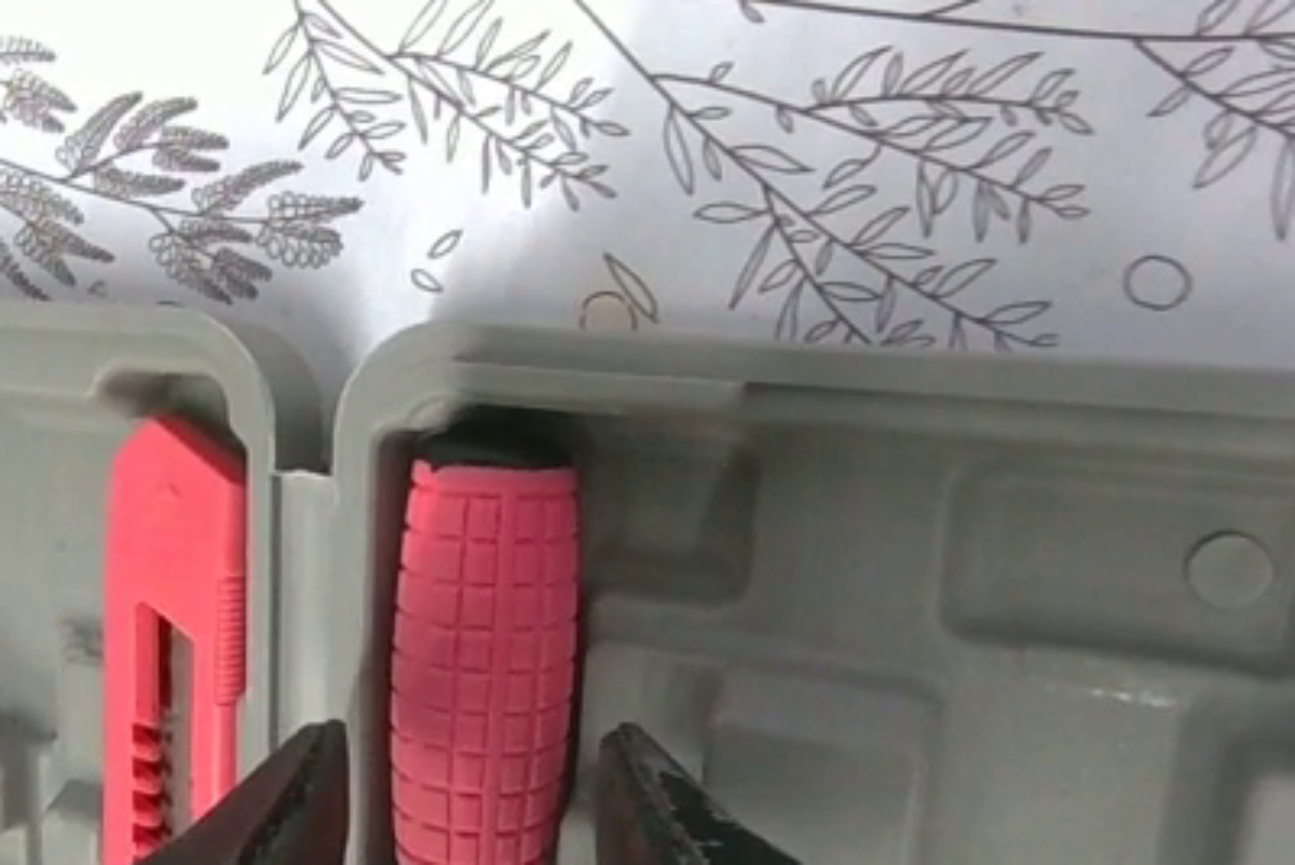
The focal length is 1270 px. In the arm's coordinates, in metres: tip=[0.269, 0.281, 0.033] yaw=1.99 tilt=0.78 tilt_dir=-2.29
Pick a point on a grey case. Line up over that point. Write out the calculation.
Grey case: pixel (1092, 662)
Spot straight below the gripper: (468, 755)
Gap right in the picture ≈ 0.066 m
Gap up in the picture ≈ 0.013 m
Picture right, in the arm's axes = (cos(yaw), sin(yaw)) = (cos(1.99), sin(1.99)) = (-0.407, 0.913)
Picture up, in the arm's axes = (-sin(yaw), cos(yaw)) = (-0.913, -0.407)
Move = gap right · picture right + gap up · picture up = 0.066 · (-0.407, 0.913) + 0.013 · (-0.913, -0.407) = (-0.039, 0.055) m
Target = tip + move = (0.269, 0.281) + (-0.039, 0.055) = (0.230, 0.336) m
Distance to move = √((-0.039)² + 0.055²) = 0.067 m
Lined up to begin with (within 0.02 m)? 0.067 ≥ 0.02, so no
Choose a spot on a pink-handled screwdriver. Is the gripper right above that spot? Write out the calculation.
Pink-handled screwdriver: pixel (487, 552)
Spot straight below the gripper: (468, 755)
Gap right in the picture ≈ 0.002 m
Gap up in the picture ≈ 0.024 m
Picture right, in the arm's axes = (cos(yaw), sin(yaw)) = (cos(1.99), sin(1.99)) = (-0.407, 0.913)
Picture up, in the arm's axes = (-sin(yaw), cos(yaw)) = (-0.913, -0.407)
Move = gap right · picture right + gap up · picture up = 0.002 · (-0.407, 0.913) + 0.024 · (-0.913, -0.407) = (-0.023, -0.008) m
Target = tip + move = (0.269, 0.281) + (-0.023, -0.008) = (0.246, 0.273) m
Distance to move = √((-0.023)² + (-0.008)²) = 0.024 m
Lined up (within 0.02 m)? 0.024 ≥ 0.02, so no
